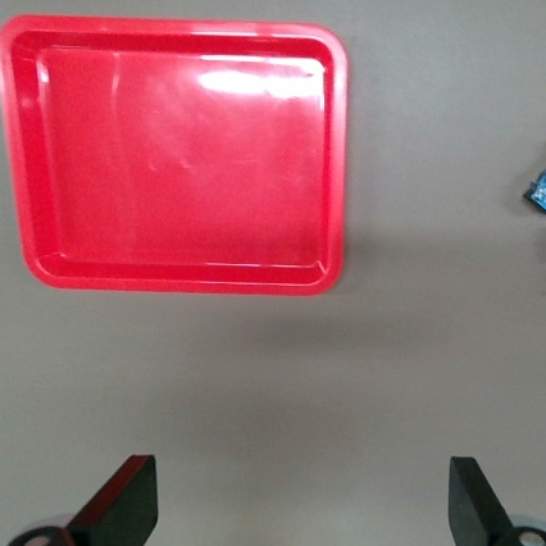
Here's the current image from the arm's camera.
How far ahead of the fingertips is the red tray at pixel column 176, row 146, measured along the gripper's pointing direction? In cm, please. 36.4 cm
need the TCP aimed at the red tray at pixel column 176, row 146, camera frame up or down? up
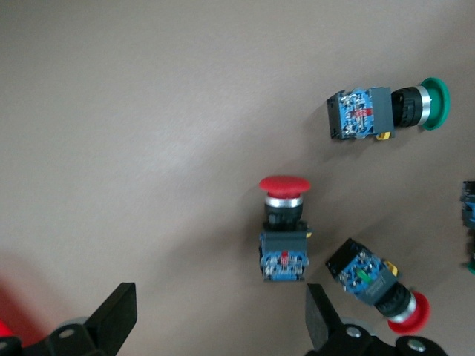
How far ahead of the fingertips is the red button at pixel column 283, row 187, measured along the gripper's pointing direction? In cm, please. 4.6 cm
need the TCP aimed at the red button at pixel column 283, row 187, camera frame up or down? up
